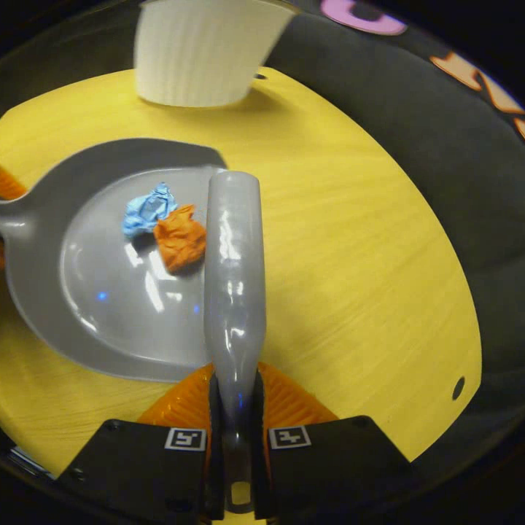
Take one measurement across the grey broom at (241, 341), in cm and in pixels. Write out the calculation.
Actual size ≈ 2.9 cm
Edge pixels: (205, 341), (263, 341)
Size in pixels = 263 - 205 = 58 px
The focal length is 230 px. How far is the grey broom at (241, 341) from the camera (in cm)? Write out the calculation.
Depth = focal length * actual size / size in pixels = 230 * 2.9 / 58 = 11.5 cm
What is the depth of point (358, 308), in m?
0.204
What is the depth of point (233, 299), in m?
0.111
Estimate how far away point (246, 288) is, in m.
0.113
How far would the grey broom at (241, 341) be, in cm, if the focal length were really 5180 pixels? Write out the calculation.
Depth = focal length * actual size / size in pixels = 5180 * 2.9 / 58 = 259.0 cm
